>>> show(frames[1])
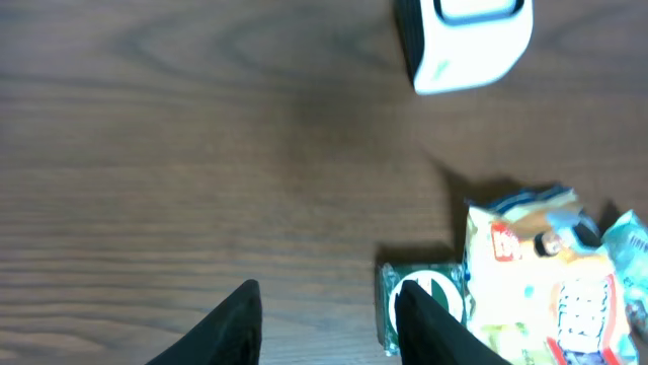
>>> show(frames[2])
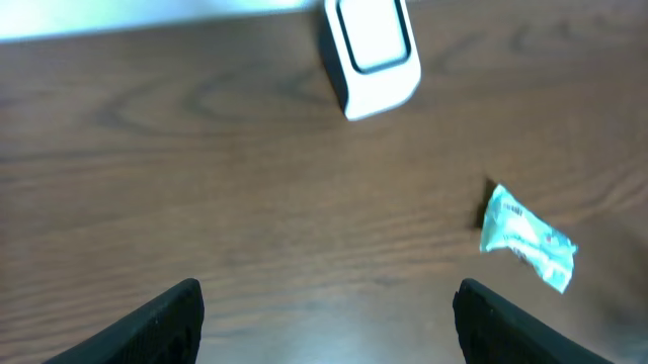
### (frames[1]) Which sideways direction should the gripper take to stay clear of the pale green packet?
left

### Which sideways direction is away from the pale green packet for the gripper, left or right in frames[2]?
left

